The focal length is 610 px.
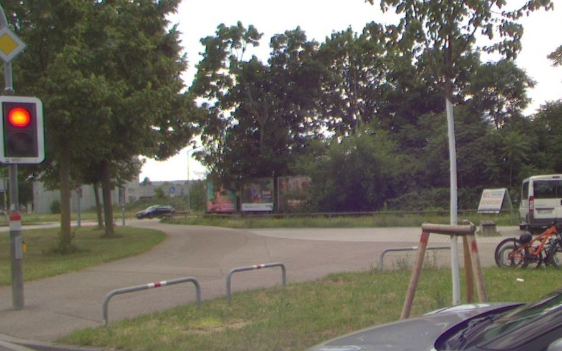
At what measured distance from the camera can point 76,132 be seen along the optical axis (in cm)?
2006

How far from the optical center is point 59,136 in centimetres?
2101

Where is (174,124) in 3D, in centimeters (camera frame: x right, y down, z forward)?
(-484, -225, 2946)

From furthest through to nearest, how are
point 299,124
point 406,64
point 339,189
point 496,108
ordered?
point 299,124, point 496,108, point 339,189, point 406,64

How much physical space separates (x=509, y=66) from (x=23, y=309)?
7961mm

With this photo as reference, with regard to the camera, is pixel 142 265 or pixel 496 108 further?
pixel 496 108

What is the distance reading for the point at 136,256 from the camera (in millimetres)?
18190

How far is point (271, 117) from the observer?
52.1 metres

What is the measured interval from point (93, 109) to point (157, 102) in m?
1.78

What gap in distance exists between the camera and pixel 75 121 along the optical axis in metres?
19.6

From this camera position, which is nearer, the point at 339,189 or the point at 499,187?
the point at 499,187

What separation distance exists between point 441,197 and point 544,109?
498 inches

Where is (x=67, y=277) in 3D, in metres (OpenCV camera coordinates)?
(-4.55, 2.14, 13.85)

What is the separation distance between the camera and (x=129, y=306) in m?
9.68

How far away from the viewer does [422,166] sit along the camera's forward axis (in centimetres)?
4515

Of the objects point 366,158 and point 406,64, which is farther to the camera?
point 366,158

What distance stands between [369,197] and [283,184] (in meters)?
10.3

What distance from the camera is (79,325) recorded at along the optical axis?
843 centimetres

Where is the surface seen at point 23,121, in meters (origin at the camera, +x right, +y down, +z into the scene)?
(-3.88, -0.77, 10.01)

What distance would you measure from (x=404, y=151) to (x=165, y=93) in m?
35.7

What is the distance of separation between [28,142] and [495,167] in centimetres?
3838

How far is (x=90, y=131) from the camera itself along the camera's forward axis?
21846mm

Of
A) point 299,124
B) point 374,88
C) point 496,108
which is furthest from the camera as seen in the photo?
point 374,88
